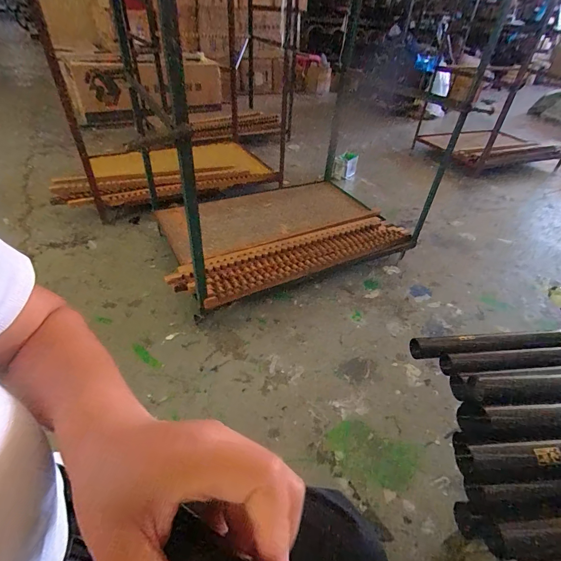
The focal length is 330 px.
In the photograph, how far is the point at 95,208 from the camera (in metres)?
1.444

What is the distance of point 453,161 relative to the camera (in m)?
2.093

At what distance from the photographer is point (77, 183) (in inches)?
60.16

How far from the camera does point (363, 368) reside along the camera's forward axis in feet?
3.295

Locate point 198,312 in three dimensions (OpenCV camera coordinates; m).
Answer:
(-0.275, 0.109, 1.101)

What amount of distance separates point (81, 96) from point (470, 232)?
2588mm

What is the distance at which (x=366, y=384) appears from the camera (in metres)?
0.962

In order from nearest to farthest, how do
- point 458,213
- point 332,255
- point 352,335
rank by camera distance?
point 352,335 < point 332,255 < point 458,213

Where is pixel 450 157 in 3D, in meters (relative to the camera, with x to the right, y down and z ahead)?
(1.121, -0.809, 2.141)

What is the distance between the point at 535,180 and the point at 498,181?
24.8 cm

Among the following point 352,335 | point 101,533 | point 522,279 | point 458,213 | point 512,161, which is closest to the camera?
point 101,533

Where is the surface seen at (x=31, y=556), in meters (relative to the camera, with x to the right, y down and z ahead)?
(-0.149, 0.166, 0.198)

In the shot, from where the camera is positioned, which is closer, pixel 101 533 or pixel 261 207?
pixel 101 533

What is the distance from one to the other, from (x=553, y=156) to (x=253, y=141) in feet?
6.664

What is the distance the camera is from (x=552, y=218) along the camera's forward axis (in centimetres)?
173.2

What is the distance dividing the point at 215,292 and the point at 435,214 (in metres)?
1.259

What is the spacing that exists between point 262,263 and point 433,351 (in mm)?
838

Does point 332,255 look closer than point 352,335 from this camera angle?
No

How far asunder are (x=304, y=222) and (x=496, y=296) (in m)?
0.834

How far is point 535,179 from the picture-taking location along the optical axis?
205.2cm

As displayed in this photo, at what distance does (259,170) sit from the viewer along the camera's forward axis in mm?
1800

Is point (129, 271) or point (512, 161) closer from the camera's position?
point (129, 271)

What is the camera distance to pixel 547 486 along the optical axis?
0.787 ft
